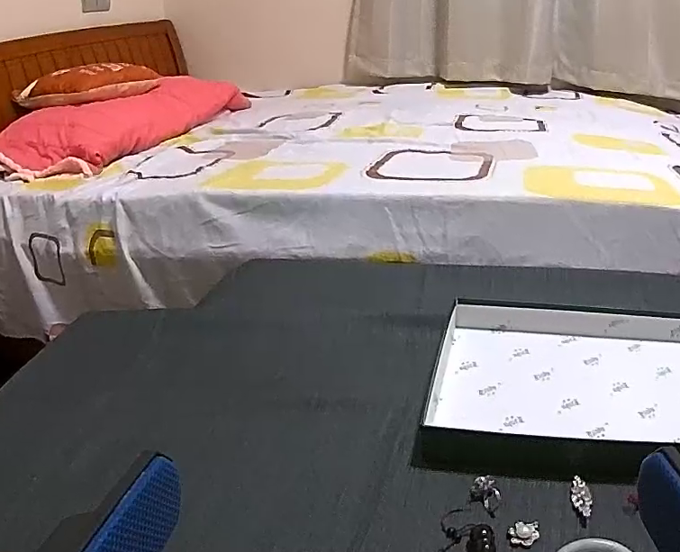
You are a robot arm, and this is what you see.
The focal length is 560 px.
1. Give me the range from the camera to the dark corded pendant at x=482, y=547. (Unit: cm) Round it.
About 32 cm
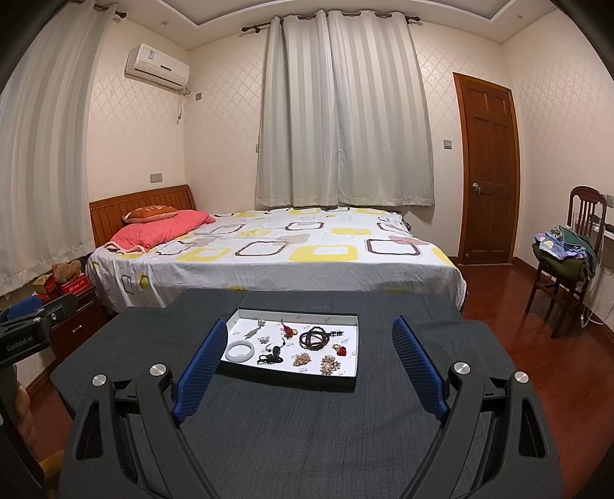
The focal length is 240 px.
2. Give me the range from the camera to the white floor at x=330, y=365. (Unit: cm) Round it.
About 44 cm
